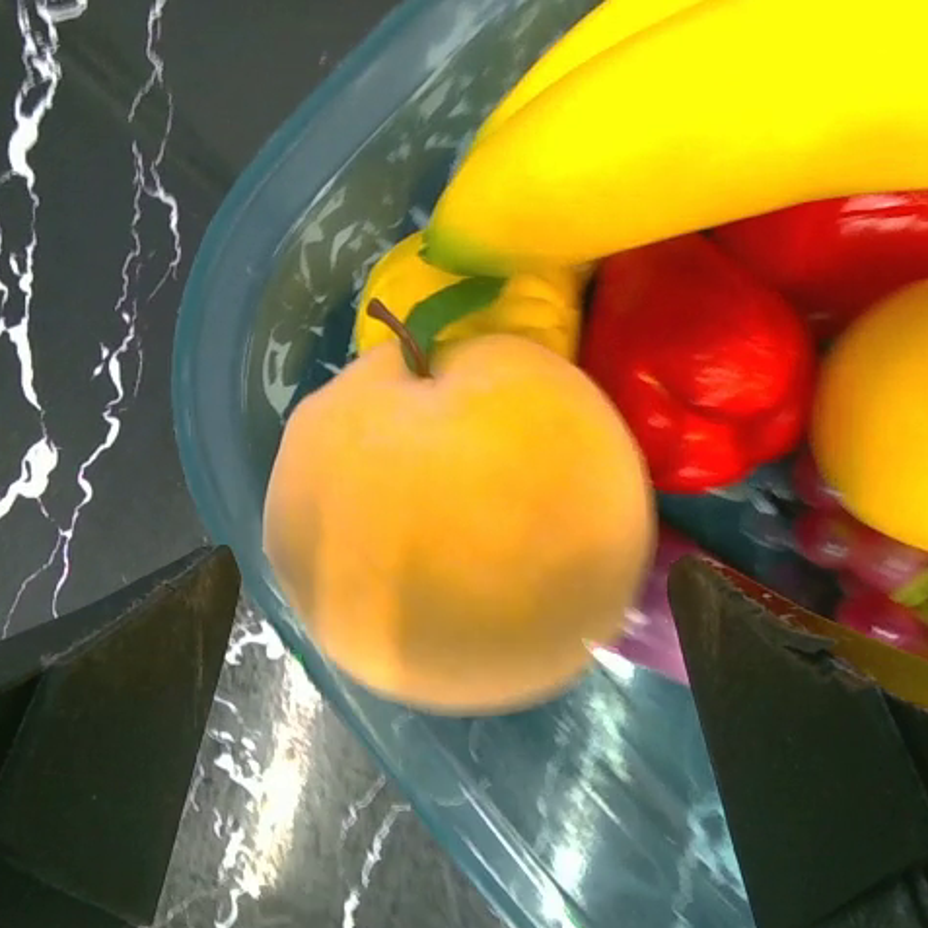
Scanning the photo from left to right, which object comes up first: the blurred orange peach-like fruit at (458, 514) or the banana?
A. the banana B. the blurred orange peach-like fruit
B
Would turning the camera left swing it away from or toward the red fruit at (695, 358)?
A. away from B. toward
A
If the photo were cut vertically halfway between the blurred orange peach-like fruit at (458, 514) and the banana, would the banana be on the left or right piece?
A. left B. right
B
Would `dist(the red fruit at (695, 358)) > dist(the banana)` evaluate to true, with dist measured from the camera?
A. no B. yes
B
